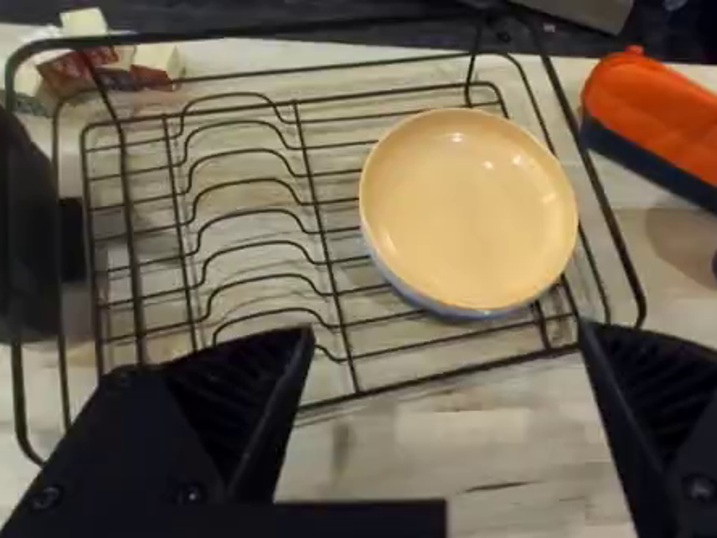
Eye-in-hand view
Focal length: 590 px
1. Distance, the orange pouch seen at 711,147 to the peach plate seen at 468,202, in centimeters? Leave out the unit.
22.7
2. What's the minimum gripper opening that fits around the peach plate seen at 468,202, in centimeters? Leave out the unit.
17.5
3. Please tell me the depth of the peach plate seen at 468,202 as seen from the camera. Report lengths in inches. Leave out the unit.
19.1
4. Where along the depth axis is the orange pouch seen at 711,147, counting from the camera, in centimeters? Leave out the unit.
52.2
